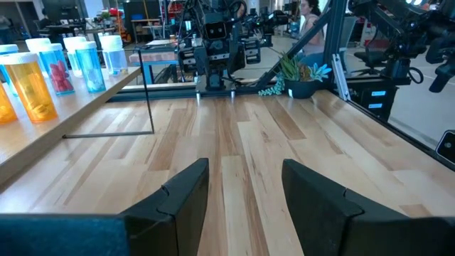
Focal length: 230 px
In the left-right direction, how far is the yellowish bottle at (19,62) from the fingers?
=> 193 millimetres to the left
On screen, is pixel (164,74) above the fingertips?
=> yes
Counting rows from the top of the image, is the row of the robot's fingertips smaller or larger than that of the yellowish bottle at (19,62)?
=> larger
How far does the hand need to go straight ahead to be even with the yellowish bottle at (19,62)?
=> 110 millimetres
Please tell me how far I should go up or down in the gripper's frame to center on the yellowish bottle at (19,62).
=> 42 millimetres up
